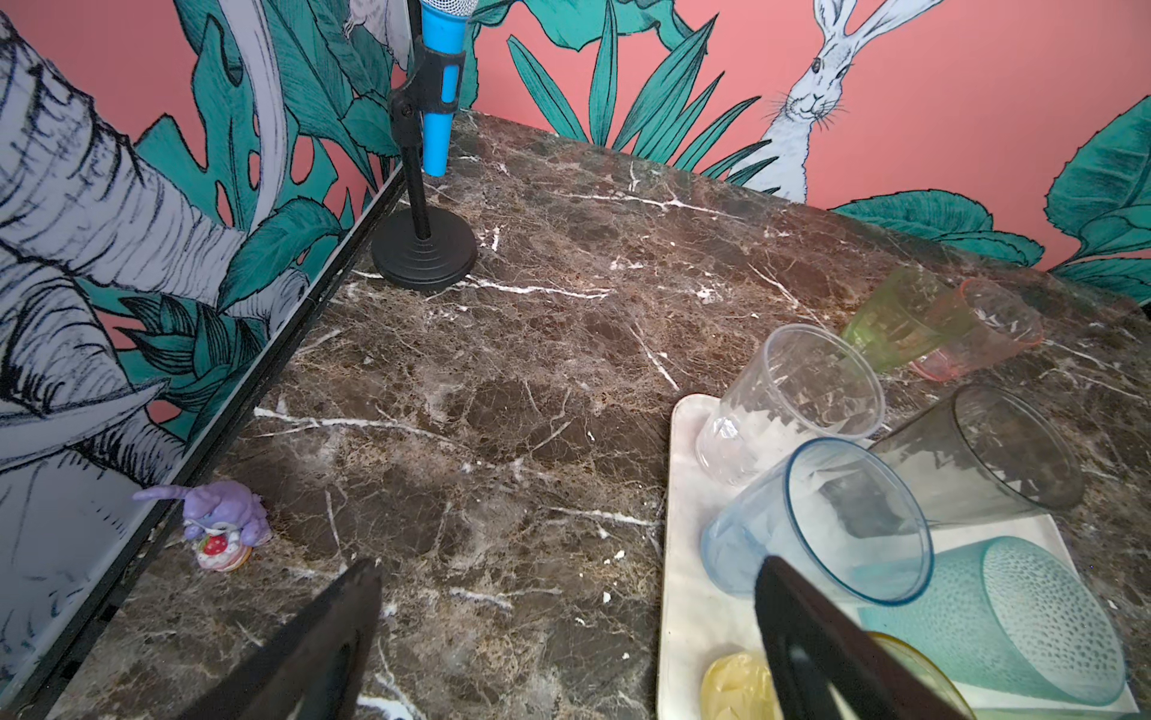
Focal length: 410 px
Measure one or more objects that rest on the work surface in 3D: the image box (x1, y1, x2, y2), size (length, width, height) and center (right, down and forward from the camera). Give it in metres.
- purple cat figurine: [132, 480, 272, 547], [0.047, 0.032, 0.085], [-0.235, 0.091, 0.262] m

